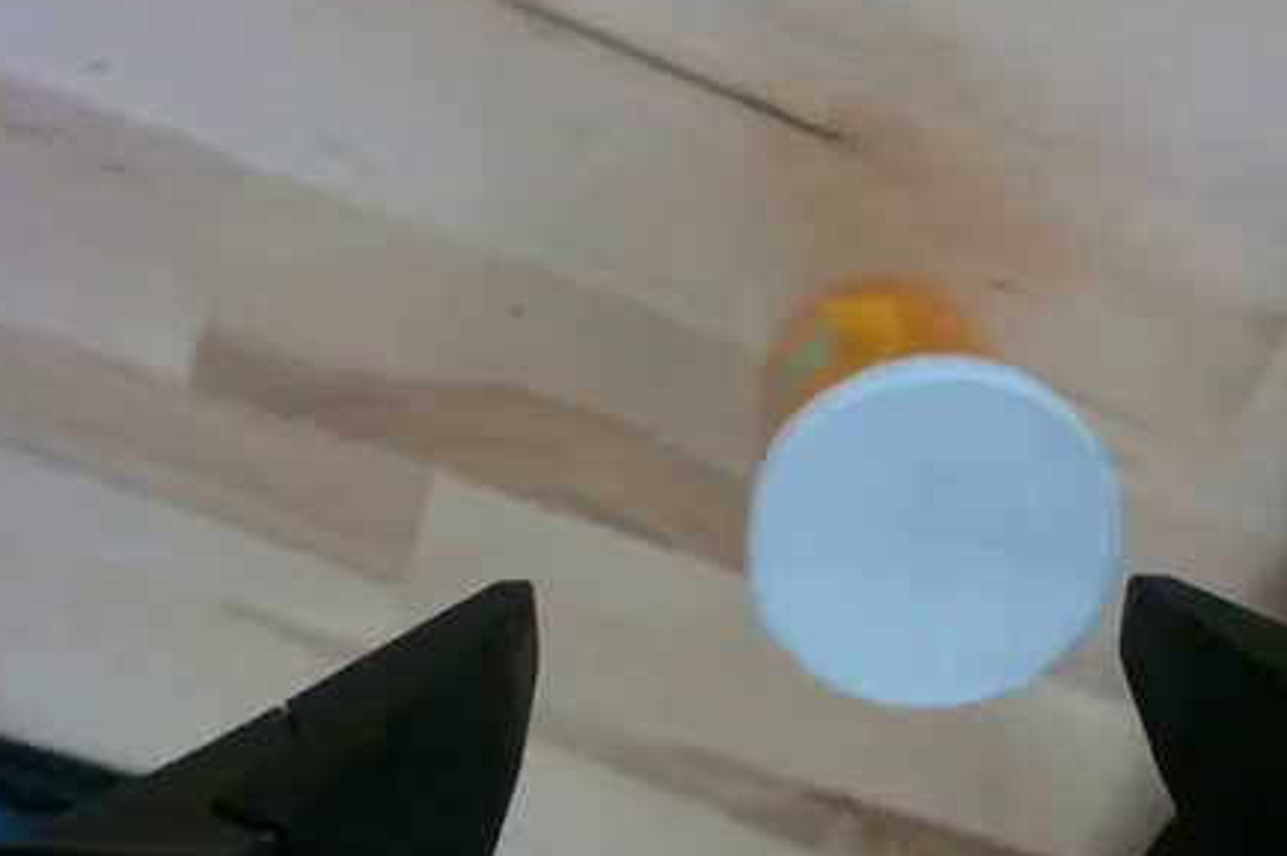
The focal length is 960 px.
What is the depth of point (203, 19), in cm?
15.9
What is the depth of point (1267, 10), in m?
0.148
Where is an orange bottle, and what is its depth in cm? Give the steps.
Pixel: (937, 521)
Opposite edges: (756, 473), (1118, 518)
Apparent size = √((1118 − 756)² + (518 − 473)²) = 365 px
Physical size ≈ 4.1 cm
Distance = focal length × physical size / apparent size = 960 × 4.1 / 365 = 10.8 cm
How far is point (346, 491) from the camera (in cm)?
18.8
